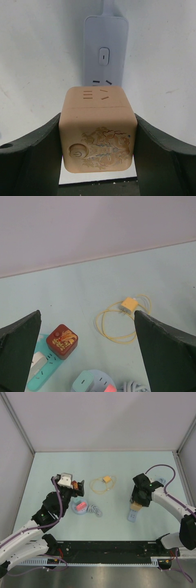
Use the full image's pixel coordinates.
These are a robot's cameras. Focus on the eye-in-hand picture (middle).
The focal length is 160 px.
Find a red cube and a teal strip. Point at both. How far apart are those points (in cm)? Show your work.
Red cube: at (62, 341), depth ≈ 35.3 cm
Teal strip: at (45, 370), depth ≈ 36.8 cm
Difference across the image ≈ 8.4 cm
Depth difference = 36.8 - 35.3 = 1.5 cm
Total distance = √(difference across the image² + depth difference²) = √(8.4² + 1.5²) = 8.5 cm
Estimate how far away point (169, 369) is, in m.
0.084
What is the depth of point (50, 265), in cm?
68.8
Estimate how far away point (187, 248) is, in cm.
72.7
